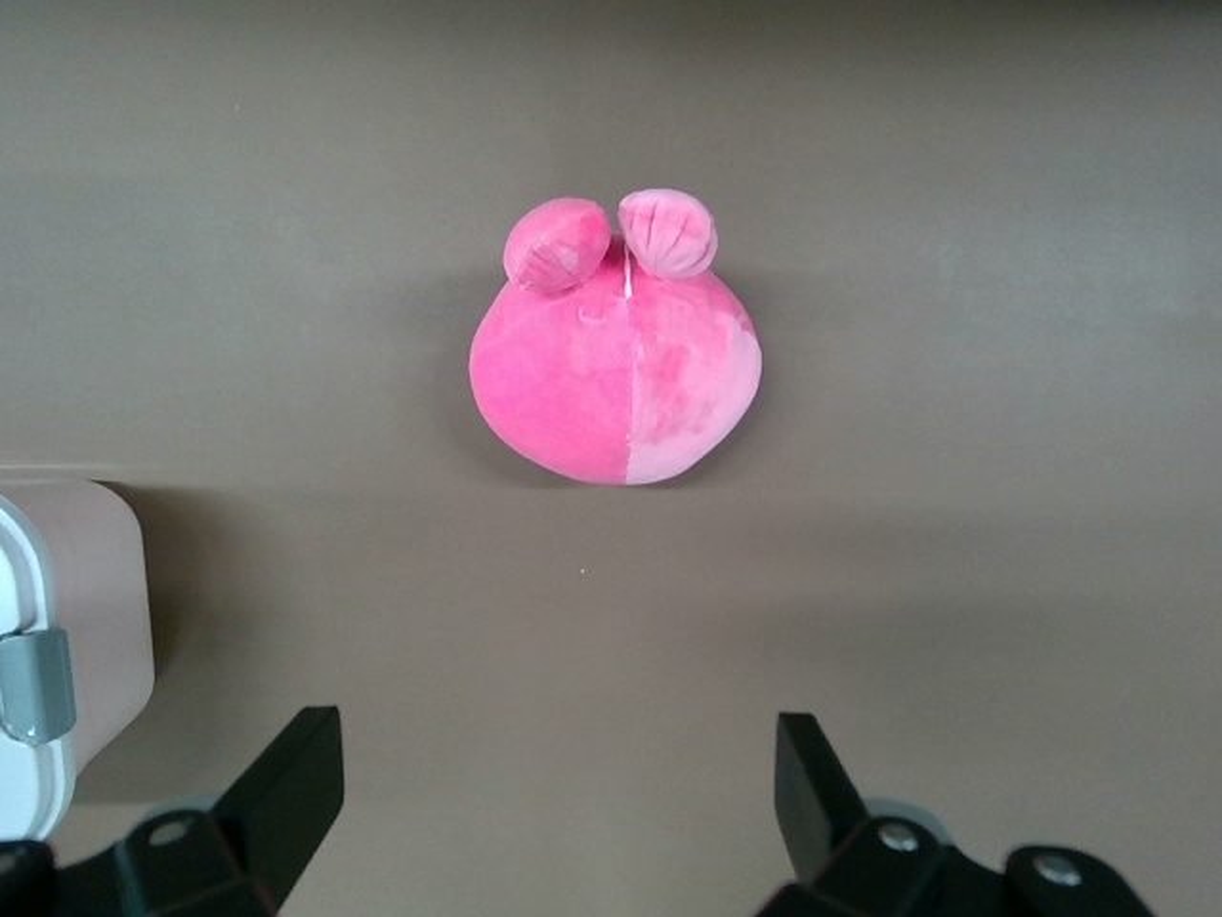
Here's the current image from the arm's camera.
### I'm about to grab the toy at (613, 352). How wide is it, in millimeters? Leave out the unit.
178

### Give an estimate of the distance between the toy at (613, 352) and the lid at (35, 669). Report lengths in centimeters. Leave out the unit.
37.2

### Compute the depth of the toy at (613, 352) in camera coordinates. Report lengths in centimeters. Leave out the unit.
41.3

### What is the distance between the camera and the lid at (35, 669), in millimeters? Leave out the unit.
413

